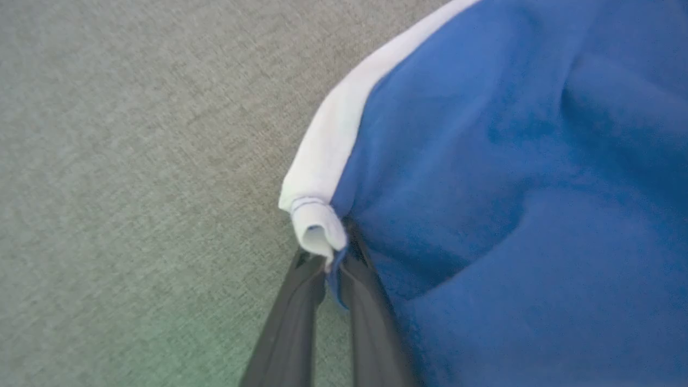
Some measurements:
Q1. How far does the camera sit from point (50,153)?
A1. About 94 millimeters

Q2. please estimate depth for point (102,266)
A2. About 88 millimeters

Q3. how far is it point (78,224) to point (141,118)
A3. About 44 millimeters

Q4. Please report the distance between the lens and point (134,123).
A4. About 98 millimeters

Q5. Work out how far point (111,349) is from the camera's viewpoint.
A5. About 84 millimeters

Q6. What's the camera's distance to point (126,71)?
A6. About 102 millimeters

